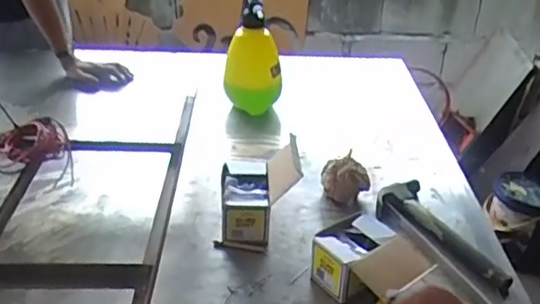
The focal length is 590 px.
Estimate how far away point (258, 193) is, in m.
0.935
